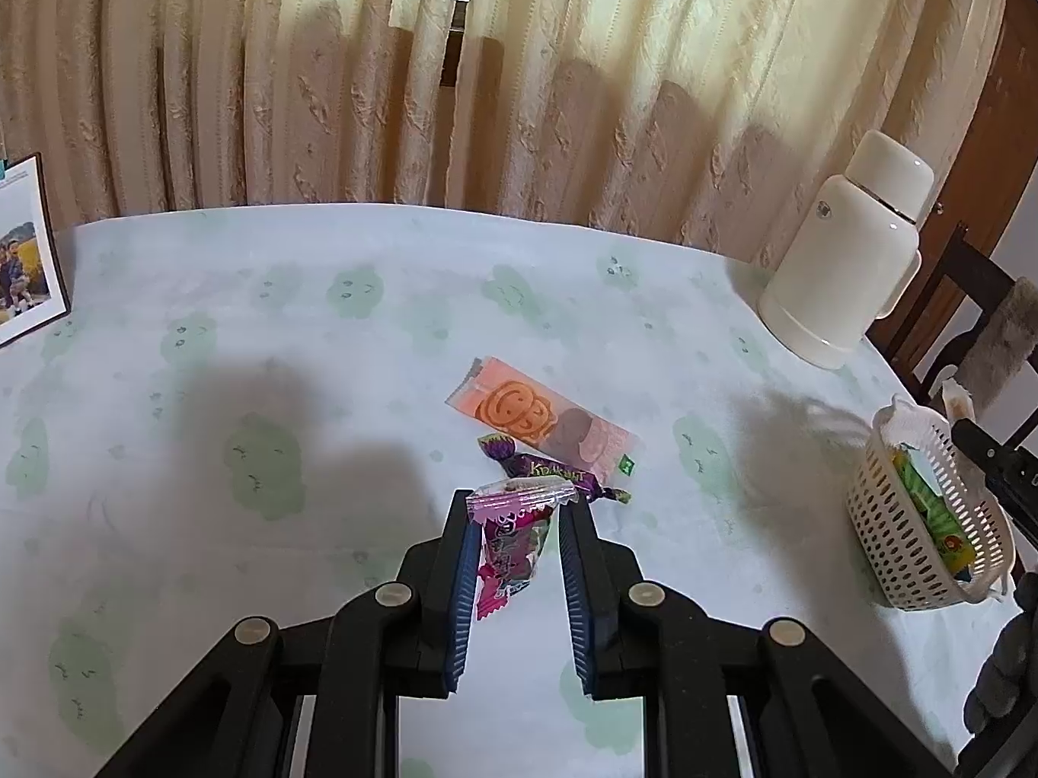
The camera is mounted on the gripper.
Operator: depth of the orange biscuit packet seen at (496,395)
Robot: About 11.3 in.
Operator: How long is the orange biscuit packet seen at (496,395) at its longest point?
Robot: About 4.6 in.
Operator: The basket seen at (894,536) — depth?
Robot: About 8.7 in.
